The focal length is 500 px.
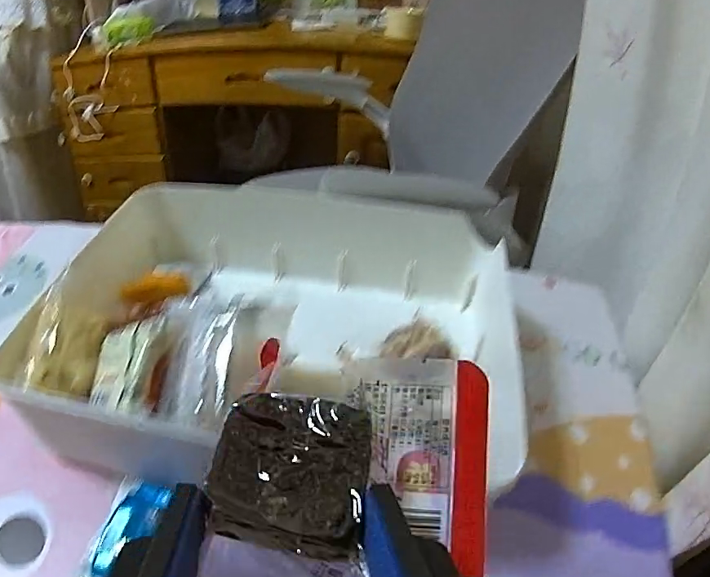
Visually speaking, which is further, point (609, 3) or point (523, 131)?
point (523, 131)

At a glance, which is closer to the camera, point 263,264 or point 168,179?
point 263,264

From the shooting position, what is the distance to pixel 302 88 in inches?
39.57

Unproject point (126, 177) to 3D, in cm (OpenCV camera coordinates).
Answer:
(-67.4, -35.6, 137.5)

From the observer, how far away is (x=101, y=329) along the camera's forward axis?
0.304m

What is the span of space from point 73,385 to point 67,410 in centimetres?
5.0

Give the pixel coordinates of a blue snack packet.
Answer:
[126, 528]

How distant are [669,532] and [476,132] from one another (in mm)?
627

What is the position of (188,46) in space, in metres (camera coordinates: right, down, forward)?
(-0.394, -0.637, 1.125)

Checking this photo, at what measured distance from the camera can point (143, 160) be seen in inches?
52.62

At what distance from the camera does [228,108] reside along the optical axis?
161.7cm

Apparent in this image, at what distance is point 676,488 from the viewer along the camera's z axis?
0.290 metres

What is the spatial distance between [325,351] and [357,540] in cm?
28.4

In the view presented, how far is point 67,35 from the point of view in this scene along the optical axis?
4.146ft

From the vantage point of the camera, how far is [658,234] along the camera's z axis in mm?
419

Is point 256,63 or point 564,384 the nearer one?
point 564,384

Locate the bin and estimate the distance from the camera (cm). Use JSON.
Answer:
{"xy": [135, 434], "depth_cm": 23.1}

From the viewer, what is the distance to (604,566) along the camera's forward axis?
0.257 m

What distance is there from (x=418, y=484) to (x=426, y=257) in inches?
12.29
